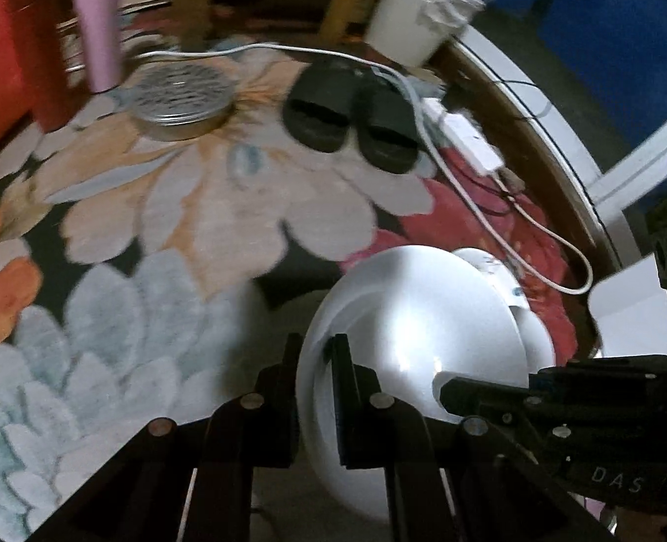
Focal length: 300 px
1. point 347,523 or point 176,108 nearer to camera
point 347,523
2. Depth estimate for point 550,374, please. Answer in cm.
12.4
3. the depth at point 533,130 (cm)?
51.2
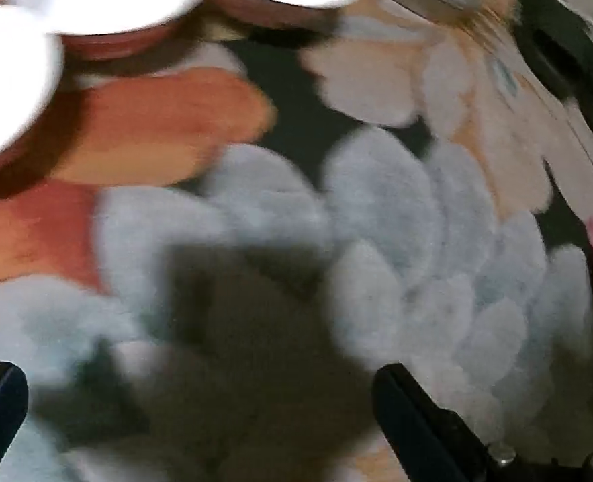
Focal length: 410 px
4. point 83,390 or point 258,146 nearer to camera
point 83,390
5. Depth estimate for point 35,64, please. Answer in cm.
15.4
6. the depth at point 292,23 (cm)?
24.0
